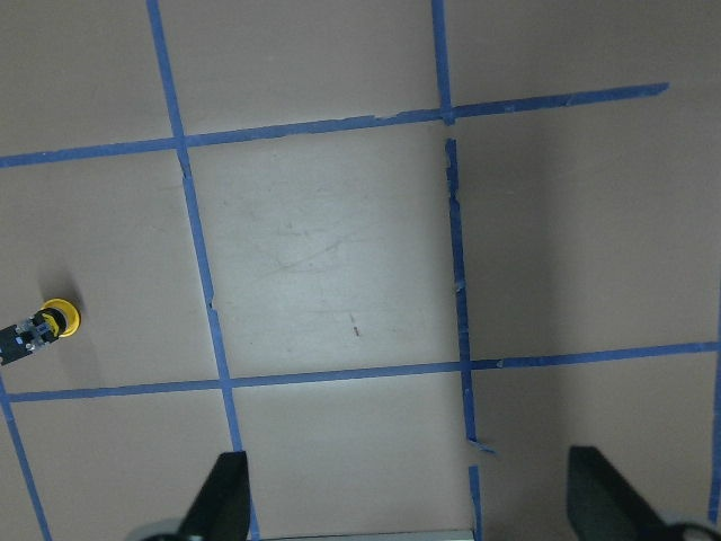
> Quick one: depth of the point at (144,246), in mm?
500 mm
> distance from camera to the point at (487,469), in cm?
54.2 cm
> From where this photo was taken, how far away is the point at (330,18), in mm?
441 mm
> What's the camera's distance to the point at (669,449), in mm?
526 mm
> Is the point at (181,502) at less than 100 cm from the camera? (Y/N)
Y
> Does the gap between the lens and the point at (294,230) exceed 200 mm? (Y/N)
Y
